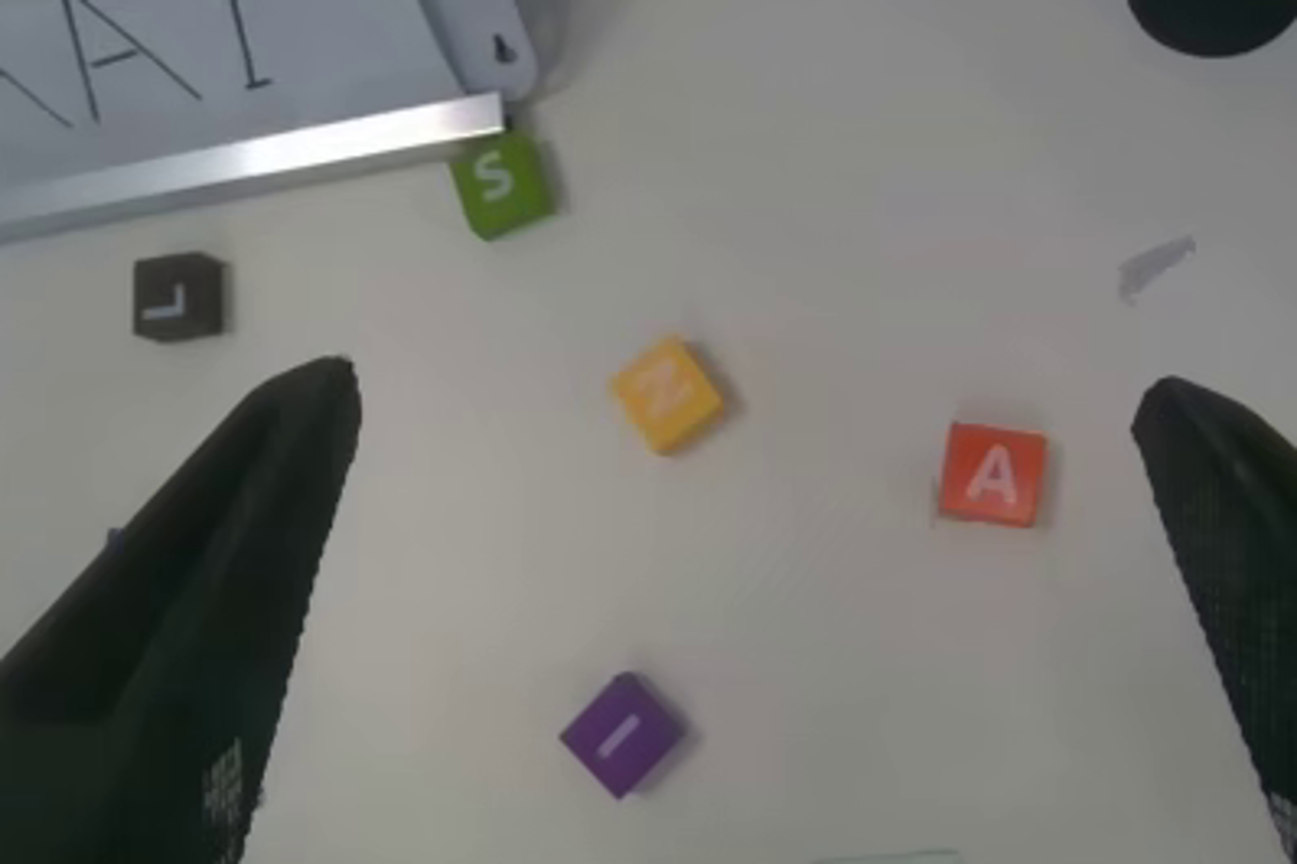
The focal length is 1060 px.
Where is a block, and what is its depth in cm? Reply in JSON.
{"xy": [992, 477], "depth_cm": 33.7}
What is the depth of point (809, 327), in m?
0.37
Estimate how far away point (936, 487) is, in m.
0.35
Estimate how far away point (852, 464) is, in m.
0.36
